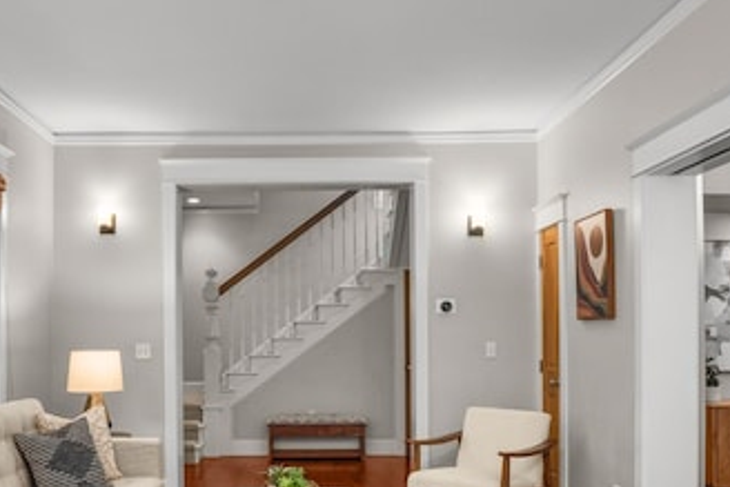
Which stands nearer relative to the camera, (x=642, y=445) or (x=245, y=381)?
(x=642, y=445)

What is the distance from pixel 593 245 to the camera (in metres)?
4.50

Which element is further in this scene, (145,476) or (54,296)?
(54,296)

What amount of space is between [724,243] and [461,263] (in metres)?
2.03

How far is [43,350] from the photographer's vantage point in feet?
16.4

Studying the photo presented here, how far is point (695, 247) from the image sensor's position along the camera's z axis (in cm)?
405

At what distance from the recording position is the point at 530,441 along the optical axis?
14.6 ft

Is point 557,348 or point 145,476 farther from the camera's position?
point 557,348

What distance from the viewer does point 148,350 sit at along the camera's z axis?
205 inches

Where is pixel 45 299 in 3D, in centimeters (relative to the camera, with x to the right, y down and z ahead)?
(-239, 42, 508)

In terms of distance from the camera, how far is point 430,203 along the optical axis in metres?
5.51

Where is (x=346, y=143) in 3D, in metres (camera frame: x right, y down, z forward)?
(-0.16, -0.73, 5.47)

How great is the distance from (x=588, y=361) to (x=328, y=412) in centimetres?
360

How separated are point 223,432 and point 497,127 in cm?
407

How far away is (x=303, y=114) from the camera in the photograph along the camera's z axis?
4.98 meters

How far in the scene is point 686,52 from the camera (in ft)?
12.0

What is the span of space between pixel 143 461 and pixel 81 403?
1512 millimetres

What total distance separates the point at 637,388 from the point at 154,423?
3.35 metres

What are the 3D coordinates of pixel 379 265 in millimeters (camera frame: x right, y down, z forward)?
(136, 264, 7688)

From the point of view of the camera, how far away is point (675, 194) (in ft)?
13.3

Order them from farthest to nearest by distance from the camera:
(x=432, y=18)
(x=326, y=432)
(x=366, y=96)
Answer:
(x=326, y=432), (x=366, y=96), (x=432, y=18)

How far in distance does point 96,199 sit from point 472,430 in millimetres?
3264

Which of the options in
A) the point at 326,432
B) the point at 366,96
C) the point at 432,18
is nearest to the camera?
the point at 432,18
